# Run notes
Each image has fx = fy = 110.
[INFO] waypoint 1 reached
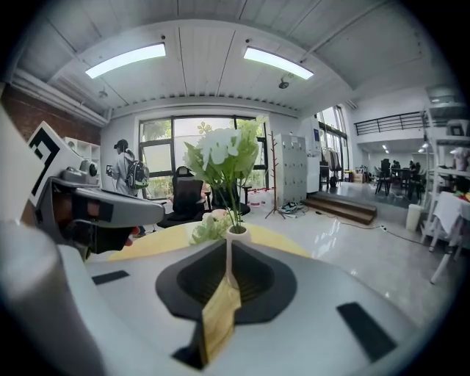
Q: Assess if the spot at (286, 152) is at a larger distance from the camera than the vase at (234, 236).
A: yes
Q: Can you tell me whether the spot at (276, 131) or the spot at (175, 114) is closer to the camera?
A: the spot at (175, 114)
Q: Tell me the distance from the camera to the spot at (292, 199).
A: 2.6m
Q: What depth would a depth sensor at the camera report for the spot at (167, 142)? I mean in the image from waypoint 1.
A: 2.5m
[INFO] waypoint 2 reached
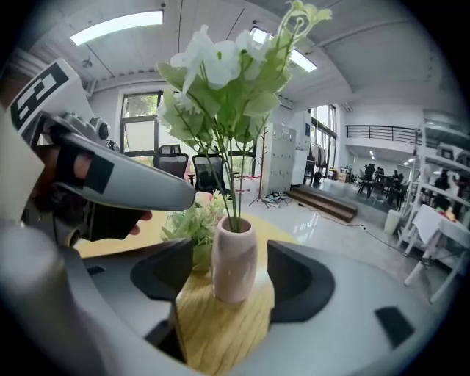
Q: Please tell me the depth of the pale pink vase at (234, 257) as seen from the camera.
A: 0.1m
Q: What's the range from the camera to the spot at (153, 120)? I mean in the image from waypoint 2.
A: 2.0m
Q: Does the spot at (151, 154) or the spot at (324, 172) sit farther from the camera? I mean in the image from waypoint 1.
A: the spot at (324, 172)
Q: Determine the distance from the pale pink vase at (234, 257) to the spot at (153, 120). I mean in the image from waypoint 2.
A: 3.0m
